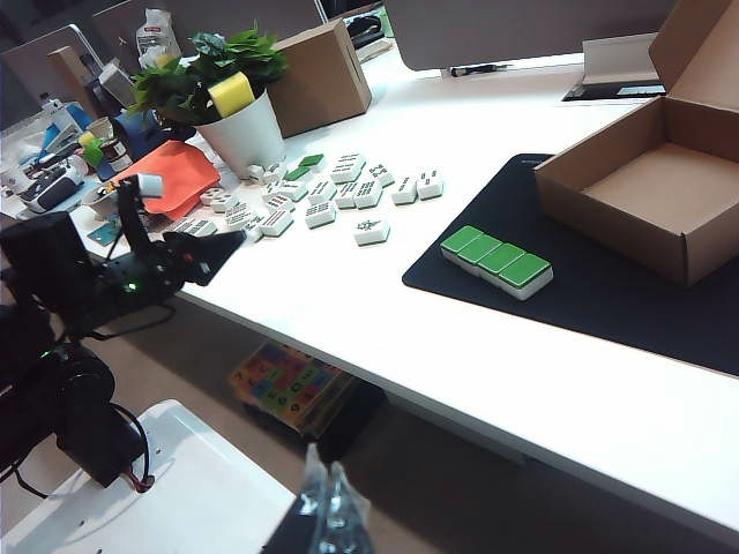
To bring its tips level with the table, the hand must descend 29.8 centimeters.
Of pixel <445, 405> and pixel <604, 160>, pixel <604, 160> is higher.
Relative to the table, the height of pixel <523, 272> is 2.6 centimeters.
